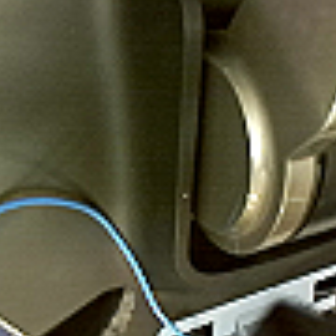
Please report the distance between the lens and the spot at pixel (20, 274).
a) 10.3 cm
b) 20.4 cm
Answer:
b) 20.4 cm
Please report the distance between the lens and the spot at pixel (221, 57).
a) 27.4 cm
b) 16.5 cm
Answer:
b) 16.5 cm
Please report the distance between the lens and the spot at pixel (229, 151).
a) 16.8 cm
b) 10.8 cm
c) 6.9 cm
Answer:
a) 16.8 cm
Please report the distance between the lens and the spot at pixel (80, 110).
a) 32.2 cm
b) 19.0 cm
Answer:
b) 19.0 cm
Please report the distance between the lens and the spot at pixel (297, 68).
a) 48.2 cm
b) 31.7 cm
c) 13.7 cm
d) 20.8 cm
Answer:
c) 13.7 cm
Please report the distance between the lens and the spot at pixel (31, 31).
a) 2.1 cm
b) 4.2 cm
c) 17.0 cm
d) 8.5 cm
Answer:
c) 17.0 cm
